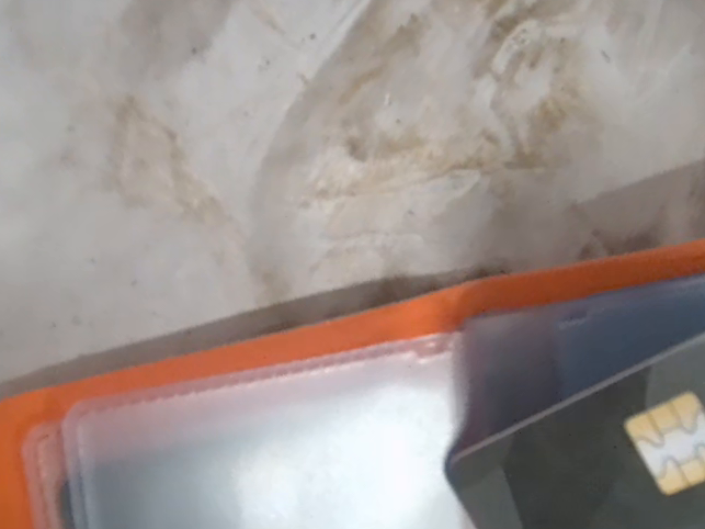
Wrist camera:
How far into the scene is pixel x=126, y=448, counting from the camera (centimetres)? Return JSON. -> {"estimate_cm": 9.0}
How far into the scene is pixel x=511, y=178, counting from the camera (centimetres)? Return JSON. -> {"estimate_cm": 12.6}
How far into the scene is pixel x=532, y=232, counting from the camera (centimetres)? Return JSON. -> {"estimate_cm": 12.7}
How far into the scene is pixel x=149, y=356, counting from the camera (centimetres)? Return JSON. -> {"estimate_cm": 9.6}
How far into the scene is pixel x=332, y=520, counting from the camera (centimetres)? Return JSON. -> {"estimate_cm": 10.1}
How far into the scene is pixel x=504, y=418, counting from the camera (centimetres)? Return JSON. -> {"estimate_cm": 10.9}
